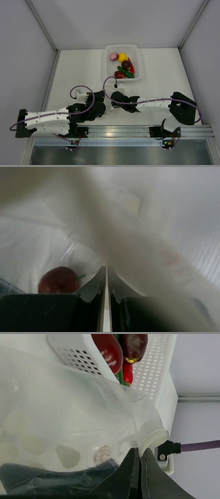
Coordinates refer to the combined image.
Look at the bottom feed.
Question: Distance of the bag at pixel column 32, row 417 relative to the surface at column 110, row 480, in meters? Roughly is fine. Number only.
Answer: 0.29

Question: Which one is farther, camera-wise: the surface at column 148, row 487 or the bag at pixel column 32, row 417?
Answer: bag at pixel column 32, row 417

Question: Which is nearer to us in this shot, the surface at column 136, row 490 or the surface at column 153, row 462?
Answer: surface at column 136, row 490

Question: Does the gap between the lens and the surface at column 189, row 385 exceed 0.5 metres? Answer yes or no.
Answer: yes

Question: Let me know the depth of the surface at column 135, row 496. Report lengths in meters. Roughly is fine. Number only.
Answer: 0.08

Question: How far does the surface at column 26, row 383 lie from the point of view of this shot, in meters? Roughly is fine. Number only.
Answer: 0.35

Question: Tell me how far it is between the surface at column 26, row 383 and the surface at column 153, row 462. Report lengths in meters. Roughly is fine. Number only.
Answer: 0.28

